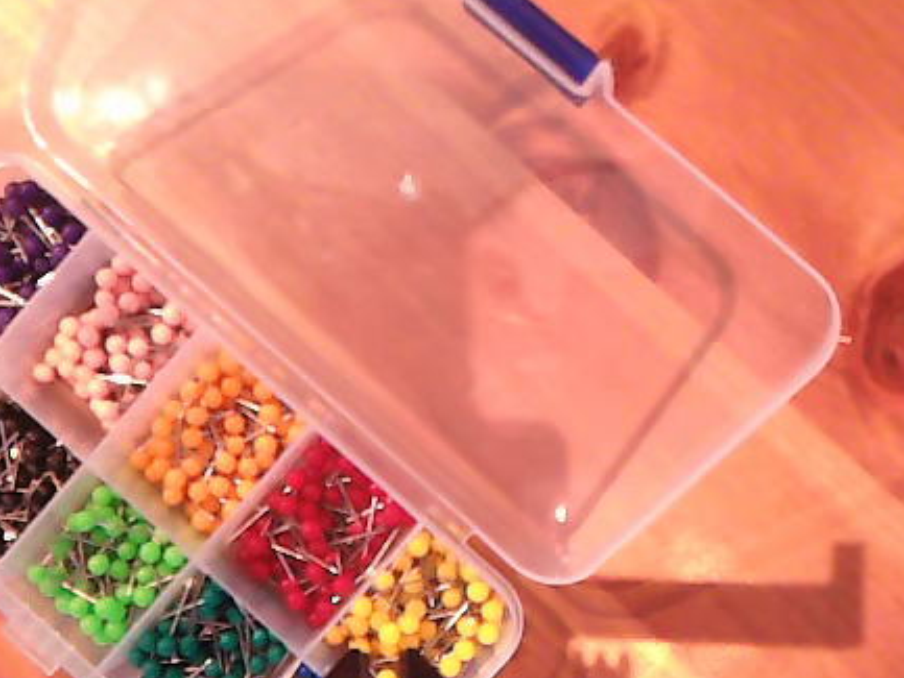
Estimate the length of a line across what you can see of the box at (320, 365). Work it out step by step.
Real size ≈ 13.3 cm
Edges: (29, 90), (552, 583)
Apparent size = √((552 - 29)² + (583 - 90)²) = 719 px
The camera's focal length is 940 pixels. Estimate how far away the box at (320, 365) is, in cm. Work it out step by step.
Depth = focal length × real size / apparent size = 940 × 13.3 / 719 = 17.4 cm
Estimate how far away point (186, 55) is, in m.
0.176
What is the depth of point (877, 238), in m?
0.166
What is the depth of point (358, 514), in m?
0.173
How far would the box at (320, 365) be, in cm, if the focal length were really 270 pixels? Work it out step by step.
Depth = focal length × real size / apparent size = 270 × 13.3 / 719 = 5.0 cm
